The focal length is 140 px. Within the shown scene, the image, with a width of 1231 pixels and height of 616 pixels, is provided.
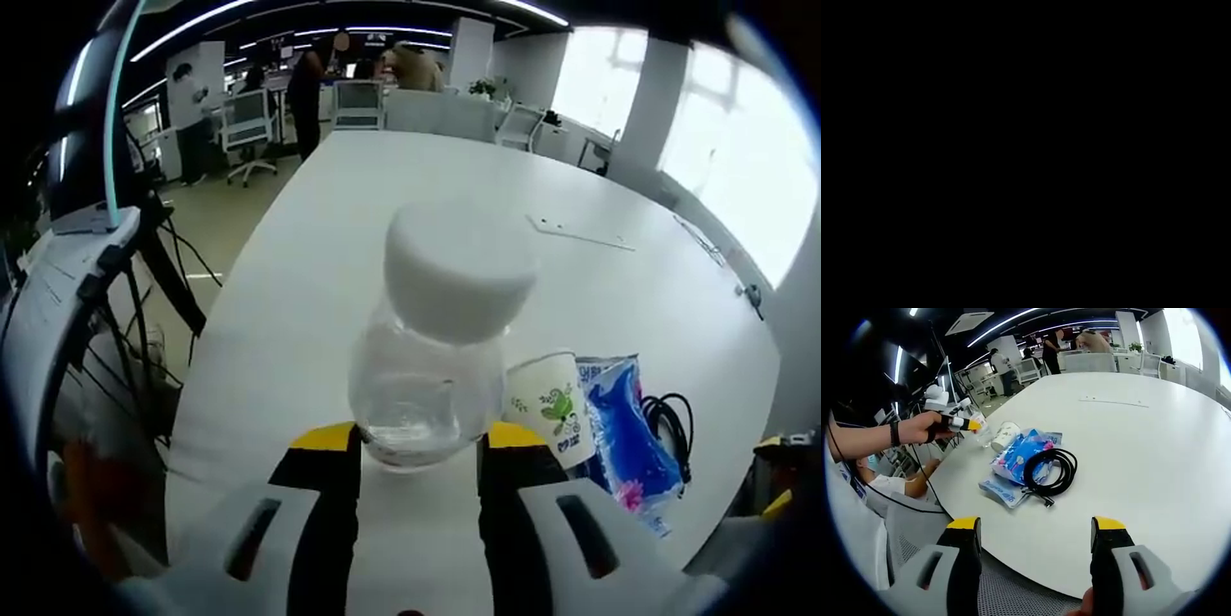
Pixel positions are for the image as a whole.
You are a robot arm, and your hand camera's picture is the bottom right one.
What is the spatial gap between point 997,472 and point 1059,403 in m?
0.402

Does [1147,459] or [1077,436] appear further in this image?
[1077,436]

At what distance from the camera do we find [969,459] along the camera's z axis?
0.437 metres

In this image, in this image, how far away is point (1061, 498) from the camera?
0.780ft

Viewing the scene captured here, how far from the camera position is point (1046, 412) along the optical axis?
1.627 feet

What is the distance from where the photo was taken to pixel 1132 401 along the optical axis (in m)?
0.391

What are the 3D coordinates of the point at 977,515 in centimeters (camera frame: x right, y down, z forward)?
(-12.2, 12.6, 26.4)

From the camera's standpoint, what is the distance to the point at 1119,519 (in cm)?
17.0

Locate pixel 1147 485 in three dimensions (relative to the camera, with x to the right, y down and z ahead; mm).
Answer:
(219, 52, 184)

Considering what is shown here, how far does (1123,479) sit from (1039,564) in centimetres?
21.2

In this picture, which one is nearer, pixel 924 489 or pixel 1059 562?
pixel 1059 562

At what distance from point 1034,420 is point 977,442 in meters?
0.236

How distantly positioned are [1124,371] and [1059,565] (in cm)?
321.5

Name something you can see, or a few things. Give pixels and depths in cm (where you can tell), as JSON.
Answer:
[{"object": "paper cup", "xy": [1004, 434], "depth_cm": 35.8}, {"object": "bench", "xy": [1154, 436]}]

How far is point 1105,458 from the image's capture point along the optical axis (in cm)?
26.6

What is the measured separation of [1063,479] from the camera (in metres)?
0.245

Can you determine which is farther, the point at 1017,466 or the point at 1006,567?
the point at 1017,466

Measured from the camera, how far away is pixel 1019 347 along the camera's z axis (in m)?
3.522
